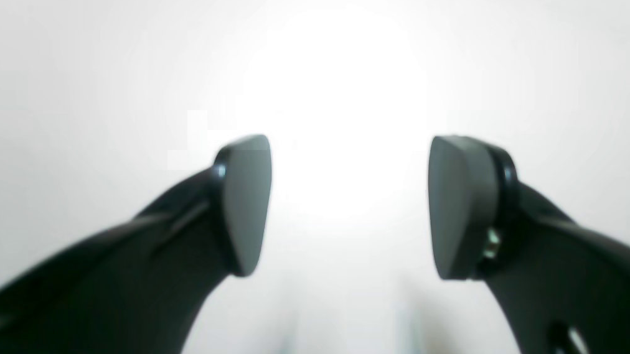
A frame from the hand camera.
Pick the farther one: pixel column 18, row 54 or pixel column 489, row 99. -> pixel column 18, row 54
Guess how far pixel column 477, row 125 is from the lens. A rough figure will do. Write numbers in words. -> twenty-three centimetres
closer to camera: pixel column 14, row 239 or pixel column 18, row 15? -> pixel column 14, row 239
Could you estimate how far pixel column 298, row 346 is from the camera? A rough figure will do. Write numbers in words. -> twenty-one centimetres
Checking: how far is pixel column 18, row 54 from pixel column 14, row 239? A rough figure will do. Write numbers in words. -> fifteen centimetres
